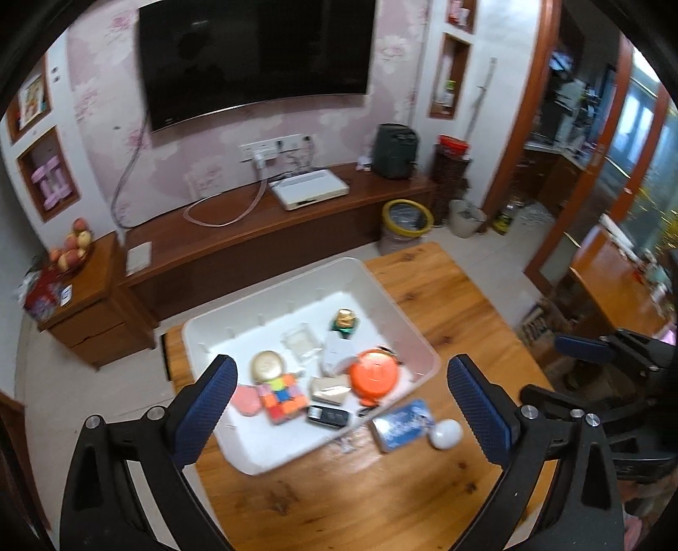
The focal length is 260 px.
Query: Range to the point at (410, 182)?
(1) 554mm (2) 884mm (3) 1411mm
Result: (3)
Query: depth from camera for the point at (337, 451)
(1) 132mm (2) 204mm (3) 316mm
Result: (3)
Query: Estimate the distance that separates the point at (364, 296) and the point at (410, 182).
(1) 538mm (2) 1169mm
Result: (2)
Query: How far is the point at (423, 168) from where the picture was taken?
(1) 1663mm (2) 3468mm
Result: (1)
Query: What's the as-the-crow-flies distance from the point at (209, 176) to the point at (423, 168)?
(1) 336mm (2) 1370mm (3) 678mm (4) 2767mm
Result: (2)
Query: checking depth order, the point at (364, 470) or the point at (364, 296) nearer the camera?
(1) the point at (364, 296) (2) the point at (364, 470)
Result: (2)
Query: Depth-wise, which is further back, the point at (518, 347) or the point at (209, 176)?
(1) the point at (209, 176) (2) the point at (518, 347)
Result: (1)
